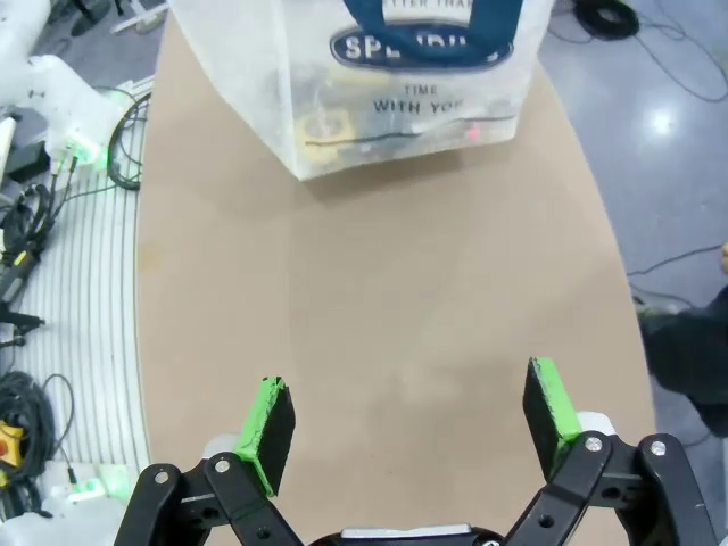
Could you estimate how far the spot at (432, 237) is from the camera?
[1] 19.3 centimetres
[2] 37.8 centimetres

2

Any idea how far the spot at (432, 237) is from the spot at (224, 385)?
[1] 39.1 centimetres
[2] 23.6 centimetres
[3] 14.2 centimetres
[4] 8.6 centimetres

2

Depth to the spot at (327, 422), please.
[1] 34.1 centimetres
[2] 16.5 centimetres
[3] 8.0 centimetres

1

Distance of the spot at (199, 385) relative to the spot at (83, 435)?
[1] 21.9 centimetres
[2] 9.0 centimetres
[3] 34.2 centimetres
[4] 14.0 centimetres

1

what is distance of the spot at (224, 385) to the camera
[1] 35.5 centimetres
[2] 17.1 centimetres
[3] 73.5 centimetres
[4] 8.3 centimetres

1

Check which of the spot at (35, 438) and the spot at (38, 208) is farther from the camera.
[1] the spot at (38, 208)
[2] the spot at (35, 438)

1

